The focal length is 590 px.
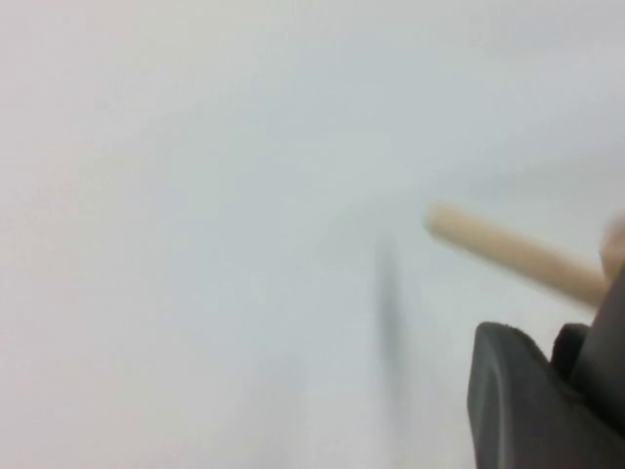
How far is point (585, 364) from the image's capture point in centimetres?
10.0

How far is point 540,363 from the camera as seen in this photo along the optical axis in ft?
0.32

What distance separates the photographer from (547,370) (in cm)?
9.8

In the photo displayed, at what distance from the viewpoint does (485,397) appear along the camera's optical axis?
0.348 ft

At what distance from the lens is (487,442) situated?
10.4cm

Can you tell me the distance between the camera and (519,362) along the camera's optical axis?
0.10m

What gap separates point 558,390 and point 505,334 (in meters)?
0.02

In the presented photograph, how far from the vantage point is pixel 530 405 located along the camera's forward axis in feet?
0.28

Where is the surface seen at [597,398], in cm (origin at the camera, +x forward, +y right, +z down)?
(9.6, 4.5, 2.5)

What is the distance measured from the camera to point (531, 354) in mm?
102

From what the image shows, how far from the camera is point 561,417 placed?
8.3 cm

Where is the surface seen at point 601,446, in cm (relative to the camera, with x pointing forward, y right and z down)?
(7.6, 3.6, 2.6)

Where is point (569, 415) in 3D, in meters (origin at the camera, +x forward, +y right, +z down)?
(0.083, 0.035, 0.024)
